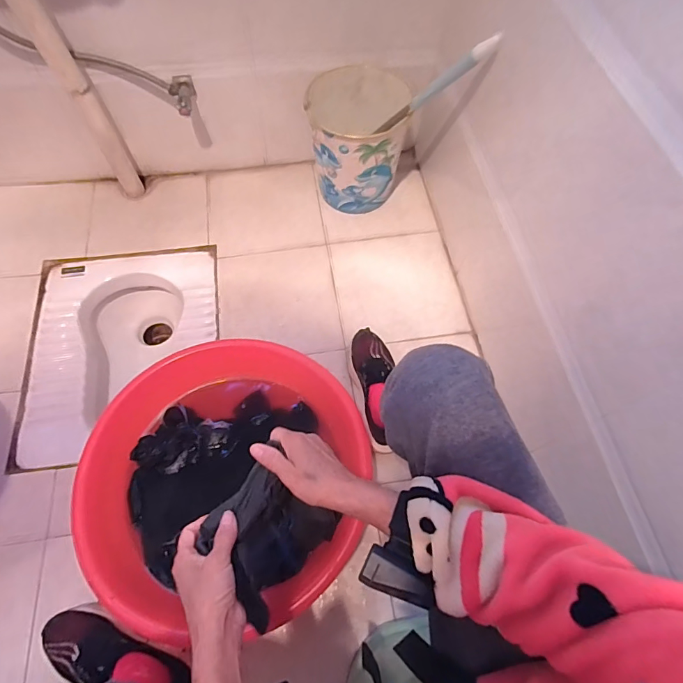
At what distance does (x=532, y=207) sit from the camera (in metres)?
0.71

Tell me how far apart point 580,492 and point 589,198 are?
0.45 m

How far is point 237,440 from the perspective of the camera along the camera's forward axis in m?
0.81

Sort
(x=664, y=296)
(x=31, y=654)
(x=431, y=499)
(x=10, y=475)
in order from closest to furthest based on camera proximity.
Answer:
(x=431, y=499) → (x=664, y=296) → (x=31, y=654) → (x=10, y=475)

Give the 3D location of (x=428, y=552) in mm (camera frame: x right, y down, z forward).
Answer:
(75, 183, 362)

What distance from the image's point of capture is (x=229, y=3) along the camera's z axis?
87.7 centimetres

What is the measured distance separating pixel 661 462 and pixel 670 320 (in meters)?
0.17

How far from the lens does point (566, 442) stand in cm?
68.6

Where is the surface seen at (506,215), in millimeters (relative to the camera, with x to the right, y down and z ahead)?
(315, -241, 798)

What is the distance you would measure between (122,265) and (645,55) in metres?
1.12

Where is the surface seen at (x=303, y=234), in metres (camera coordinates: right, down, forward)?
(-0.102, -0.287, 1.118)

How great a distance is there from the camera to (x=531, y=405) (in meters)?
0.79

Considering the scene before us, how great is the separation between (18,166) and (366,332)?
115.0 cm

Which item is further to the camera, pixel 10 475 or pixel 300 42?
pixel 300 42

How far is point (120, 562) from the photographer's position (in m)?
0.67

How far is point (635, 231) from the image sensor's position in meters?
0.49

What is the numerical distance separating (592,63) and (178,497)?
3.373ft

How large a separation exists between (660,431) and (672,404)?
41mm

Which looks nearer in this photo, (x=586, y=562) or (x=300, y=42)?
(x=586, y=562)

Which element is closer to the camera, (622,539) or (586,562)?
(586,562)

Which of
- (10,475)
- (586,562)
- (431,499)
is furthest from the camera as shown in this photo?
(10,475)

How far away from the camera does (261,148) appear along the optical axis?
1196 mm

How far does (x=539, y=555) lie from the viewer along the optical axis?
1.067ft
